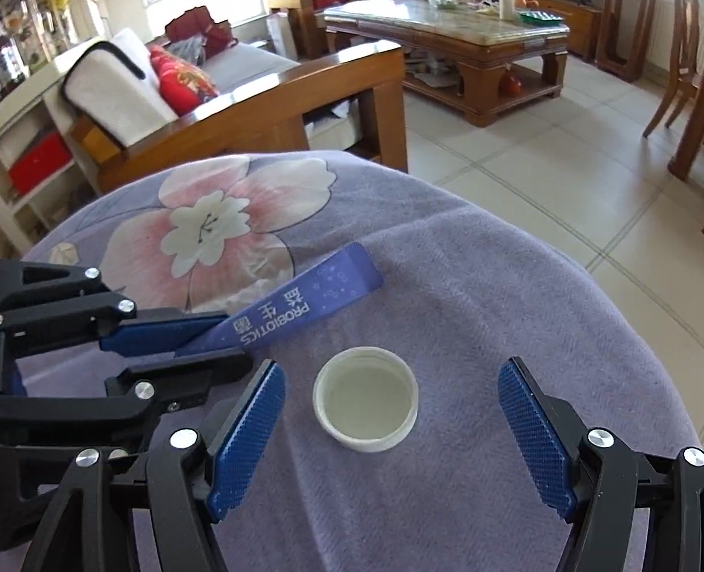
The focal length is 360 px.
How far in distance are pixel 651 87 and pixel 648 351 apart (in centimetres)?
312.0

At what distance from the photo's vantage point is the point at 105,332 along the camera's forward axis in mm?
117

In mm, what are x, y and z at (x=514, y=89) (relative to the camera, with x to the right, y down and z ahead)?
(800, -998, 1499)

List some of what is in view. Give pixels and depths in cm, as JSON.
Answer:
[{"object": "white plastic cap", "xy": [366, 399], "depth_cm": 12.6}, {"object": "coffee table", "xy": [456, 33], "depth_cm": 127.0}]

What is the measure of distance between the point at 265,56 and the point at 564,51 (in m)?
1.66

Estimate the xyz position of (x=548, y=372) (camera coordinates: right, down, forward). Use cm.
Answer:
(7.1, 3.2, 11.5)

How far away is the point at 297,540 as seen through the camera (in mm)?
102

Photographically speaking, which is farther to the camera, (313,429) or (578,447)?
(313,429)

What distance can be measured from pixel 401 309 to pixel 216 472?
96mm

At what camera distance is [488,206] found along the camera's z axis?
1.20 m

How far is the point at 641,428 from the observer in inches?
3.60

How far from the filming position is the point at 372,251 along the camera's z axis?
0.537 ft

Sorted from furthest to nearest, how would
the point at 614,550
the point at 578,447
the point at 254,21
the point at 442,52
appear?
1. the point at 254,21
2. the point at 442,52
3. the point at 578,447
4. the point at 614,550

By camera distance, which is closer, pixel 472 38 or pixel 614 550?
pixel 614 550

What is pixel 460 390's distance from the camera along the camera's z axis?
0.397 ft

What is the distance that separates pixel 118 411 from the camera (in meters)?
0.09

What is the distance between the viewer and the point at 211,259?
18.2cm

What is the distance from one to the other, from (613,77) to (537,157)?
63.57 inches
